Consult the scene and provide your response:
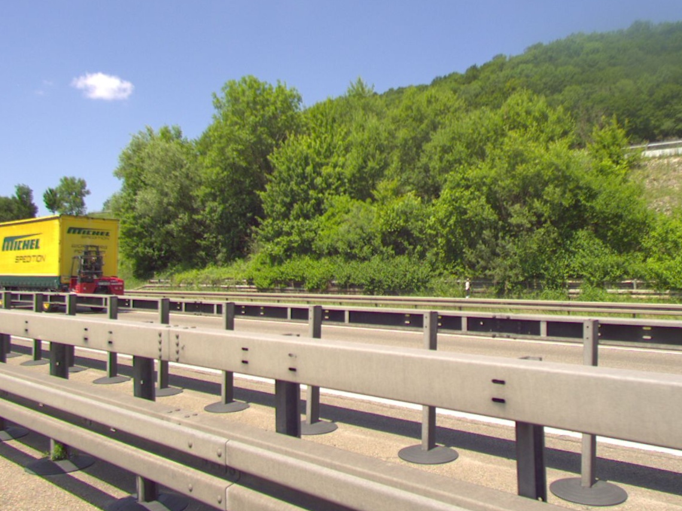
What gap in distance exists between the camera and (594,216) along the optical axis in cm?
2253

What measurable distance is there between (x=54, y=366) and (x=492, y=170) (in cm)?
1944

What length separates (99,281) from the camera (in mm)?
23711

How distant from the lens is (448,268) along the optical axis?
26427mm

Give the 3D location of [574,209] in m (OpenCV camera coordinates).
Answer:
(9.17, -1.77, 23.16)

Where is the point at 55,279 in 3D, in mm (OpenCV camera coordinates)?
(-11803, 964, 25057)

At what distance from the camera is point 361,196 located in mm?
35624

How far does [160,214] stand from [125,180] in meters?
7.08

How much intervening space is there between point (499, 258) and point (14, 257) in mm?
21954

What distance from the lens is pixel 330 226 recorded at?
104ft

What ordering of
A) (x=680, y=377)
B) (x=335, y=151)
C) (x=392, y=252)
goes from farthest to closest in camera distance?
(x=335, y=151) → (x=392, y=252) → (x=680, y=377)

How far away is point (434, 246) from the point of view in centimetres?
2664

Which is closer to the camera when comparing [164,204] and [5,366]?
[5,366]

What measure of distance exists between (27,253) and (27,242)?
1.48 ft

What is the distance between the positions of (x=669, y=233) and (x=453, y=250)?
859 centimetres

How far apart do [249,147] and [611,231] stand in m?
22.0

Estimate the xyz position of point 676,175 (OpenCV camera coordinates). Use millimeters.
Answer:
(17311, -4024, 30253)

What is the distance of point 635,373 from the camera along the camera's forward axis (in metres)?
9.02

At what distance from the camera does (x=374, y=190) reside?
109ft

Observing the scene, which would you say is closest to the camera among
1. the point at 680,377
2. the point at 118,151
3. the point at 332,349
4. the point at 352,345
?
the point at 680,377

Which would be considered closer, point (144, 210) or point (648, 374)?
point (648, 374)

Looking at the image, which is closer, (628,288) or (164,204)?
(628,288)

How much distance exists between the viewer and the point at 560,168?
22362 mm
